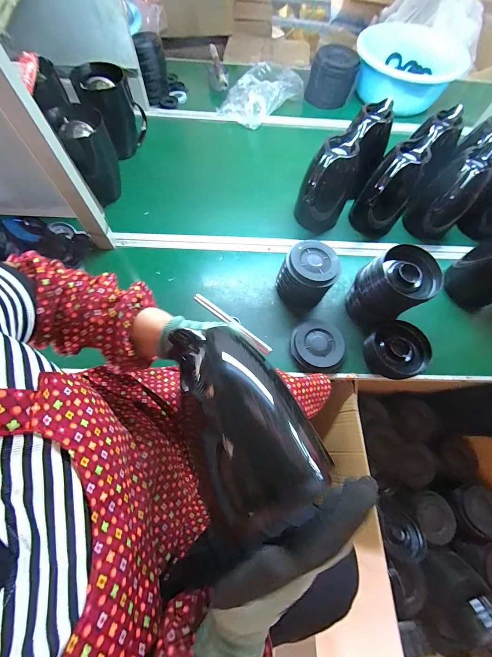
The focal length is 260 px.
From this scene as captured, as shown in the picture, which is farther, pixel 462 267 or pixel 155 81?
pixel 155 81

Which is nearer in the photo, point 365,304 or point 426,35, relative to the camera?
point 365,304

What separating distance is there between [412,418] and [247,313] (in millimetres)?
621

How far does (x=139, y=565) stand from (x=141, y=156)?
999 millimetres

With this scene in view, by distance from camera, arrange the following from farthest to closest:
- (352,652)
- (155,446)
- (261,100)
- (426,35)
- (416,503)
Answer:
(426,35) > (261,100) > (416,503) > (352,652) > (155,446)

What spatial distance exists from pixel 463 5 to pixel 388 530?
2.12m

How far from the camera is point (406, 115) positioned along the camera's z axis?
0.96 metres

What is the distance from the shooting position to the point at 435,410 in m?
0.76

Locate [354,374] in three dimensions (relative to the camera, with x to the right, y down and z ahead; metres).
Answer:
(0.242, 0.103, 0.583)

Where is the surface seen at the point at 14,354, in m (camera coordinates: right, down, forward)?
(-0.218, 0.025, 0.246)

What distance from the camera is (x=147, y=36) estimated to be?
0.80 meters

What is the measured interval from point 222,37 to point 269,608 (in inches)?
82.32

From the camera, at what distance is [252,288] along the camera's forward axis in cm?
65.3

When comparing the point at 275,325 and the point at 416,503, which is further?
the point at 416,503

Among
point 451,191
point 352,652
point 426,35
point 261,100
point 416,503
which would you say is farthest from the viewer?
point 426,35

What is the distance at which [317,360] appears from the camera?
1.865ft

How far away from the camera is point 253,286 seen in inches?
25.77

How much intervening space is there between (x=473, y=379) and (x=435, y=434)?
0.821 ft

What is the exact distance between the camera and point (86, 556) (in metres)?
0.20

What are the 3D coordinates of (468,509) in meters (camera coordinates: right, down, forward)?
(0.607, 0.493, 0.711)

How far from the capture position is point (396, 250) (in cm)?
52.1

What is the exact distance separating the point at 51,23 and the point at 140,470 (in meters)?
1.13

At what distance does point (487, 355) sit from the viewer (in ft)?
2.11
